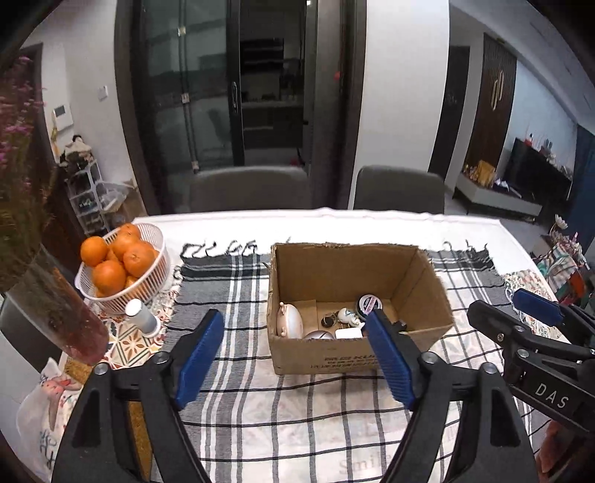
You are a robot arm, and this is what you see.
1. Depth reading at the surface at column 282, row 436 in cm? Reply in plain English.
The estimated depth of the surface at column 282, row 436 from the camera is 25.3 cm.
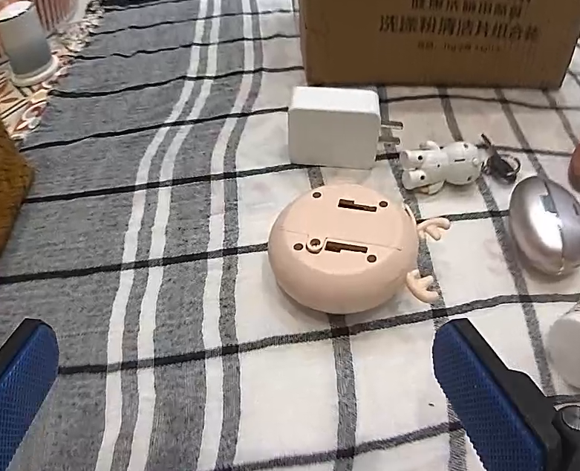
2. Depth reading at the surface at column 346, row 34 in cm? Reply in plain English.
The estimated depth of the surface at column 346, row 34 from the camera is 29.8 cm.
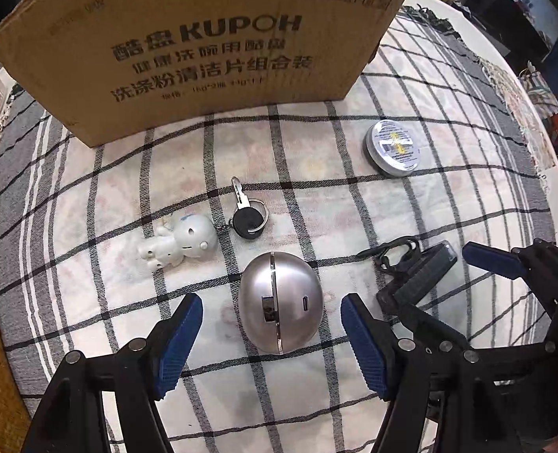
3. Depth reading at the surface at column 363, row 131 in cm? Reply in plain English.
The estimated depth of the surface at column 363, row 131 from the camera is 19.1 cm.
